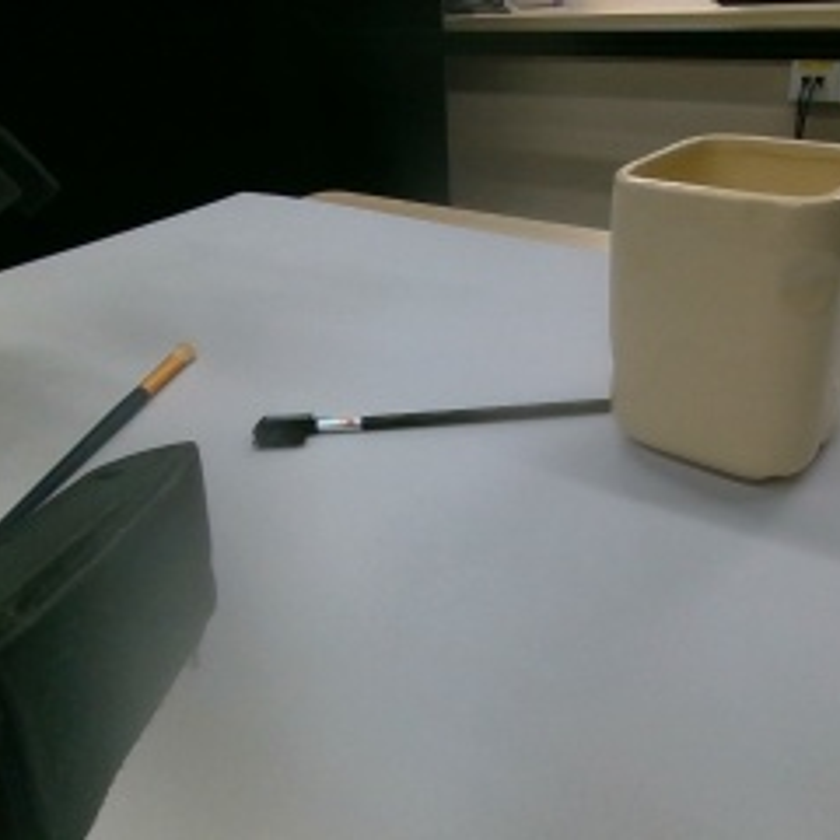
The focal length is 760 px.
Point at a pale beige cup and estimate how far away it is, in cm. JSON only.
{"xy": [747, 215], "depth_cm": 23.7}
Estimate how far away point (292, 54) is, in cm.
118.9
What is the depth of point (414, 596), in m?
0.251
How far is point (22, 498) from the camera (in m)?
0.313
